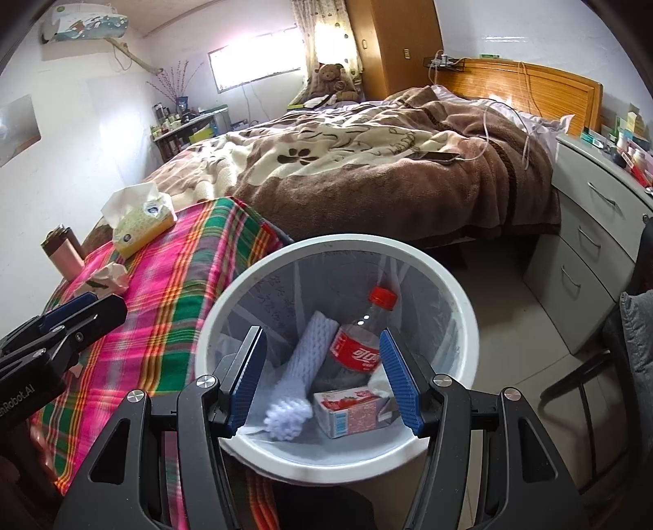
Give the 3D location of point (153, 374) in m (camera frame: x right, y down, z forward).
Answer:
(-0.162, 0.100, 0.191)

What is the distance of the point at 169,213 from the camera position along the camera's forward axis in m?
0.399

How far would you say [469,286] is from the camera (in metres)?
0.782

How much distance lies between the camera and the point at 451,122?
782 mm

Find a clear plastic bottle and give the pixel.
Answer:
(359, 347)

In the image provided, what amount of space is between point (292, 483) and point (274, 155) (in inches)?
31.11

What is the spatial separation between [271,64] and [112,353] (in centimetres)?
274.4

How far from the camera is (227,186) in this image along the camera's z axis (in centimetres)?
63.0

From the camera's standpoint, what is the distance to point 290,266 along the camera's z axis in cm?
28.5

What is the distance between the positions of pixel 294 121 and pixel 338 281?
1.300 m

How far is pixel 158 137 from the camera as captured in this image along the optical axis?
1.826 meters

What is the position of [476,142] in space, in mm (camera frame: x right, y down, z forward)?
(429, -352, 527)

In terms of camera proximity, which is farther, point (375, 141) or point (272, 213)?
point (375, 141)

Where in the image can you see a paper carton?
(351,412)

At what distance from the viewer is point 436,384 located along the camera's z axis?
7.4cm

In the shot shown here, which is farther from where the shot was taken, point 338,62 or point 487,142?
point 338,62

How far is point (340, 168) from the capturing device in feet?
2.021

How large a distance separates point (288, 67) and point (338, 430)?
2799 mm

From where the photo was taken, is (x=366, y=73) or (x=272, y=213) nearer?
(x=272, y=213)
